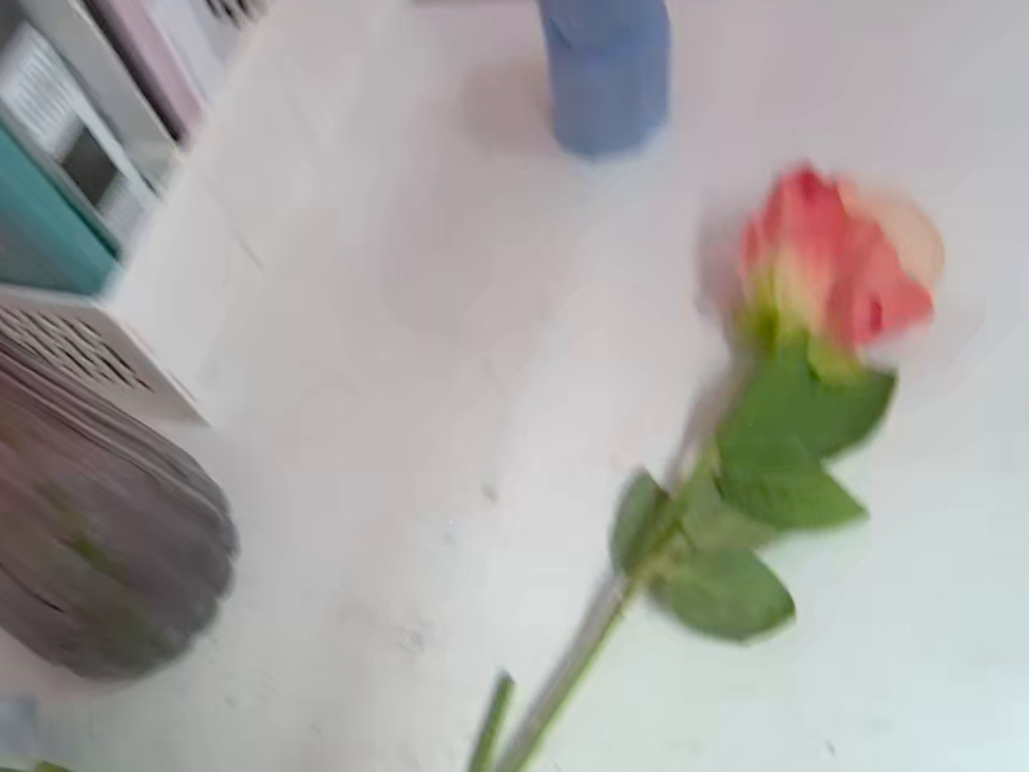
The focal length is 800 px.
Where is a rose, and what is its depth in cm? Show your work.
Position in the image: (839, 246)
Edges: (833, 349), (849, 181)
Apparent span = √((849 - 833)² + (349 - 181)²) = 169 px
Actual span ≈ 6.1 cm
Distance = focal length × actual span / apparent span = 800 × 6.1 / 169 = 28.9 cm
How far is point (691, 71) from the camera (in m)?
0.424
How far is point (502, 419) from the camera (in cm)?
36.2
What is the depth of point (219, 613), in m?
0.356
